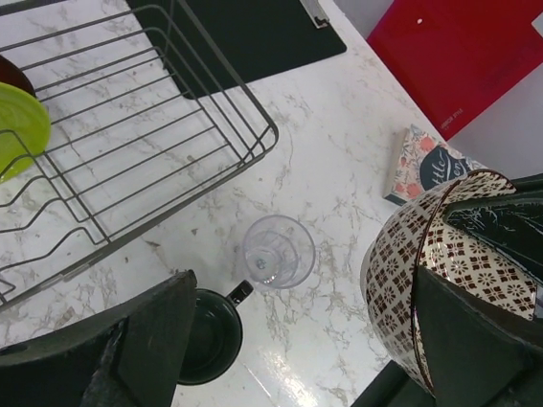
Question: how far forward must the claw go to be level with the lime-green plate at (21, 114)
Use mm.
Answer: approx. 234 millimeters

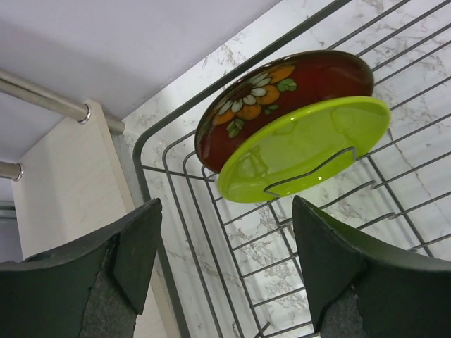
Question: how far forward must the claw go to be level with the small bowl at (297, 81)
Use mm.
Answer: approx. 106 millimeters

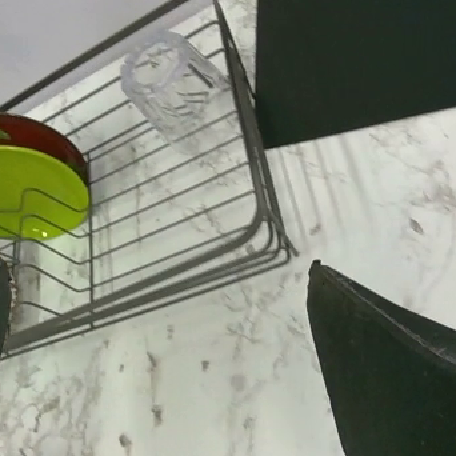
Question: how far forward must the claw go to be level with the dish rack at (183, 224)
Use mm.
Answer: approx. 224 millimeters

